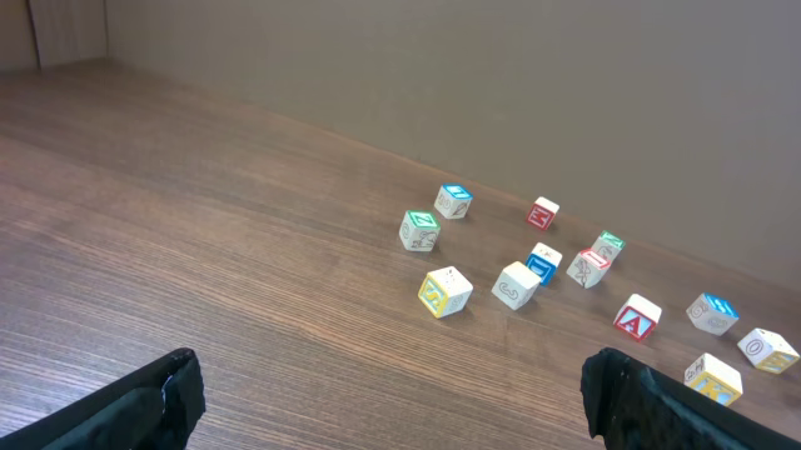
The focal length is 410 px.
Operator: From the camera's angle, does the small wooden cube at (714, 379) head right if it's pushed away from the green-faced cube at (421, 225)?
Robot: yes
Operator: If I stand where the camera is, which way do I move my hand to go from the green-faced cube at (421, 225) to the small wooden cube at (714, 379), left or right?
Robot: right
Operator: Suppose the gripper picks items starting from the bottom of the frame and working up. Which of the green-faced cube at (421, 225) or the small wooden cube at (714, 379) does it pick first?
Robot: the small wooden cube
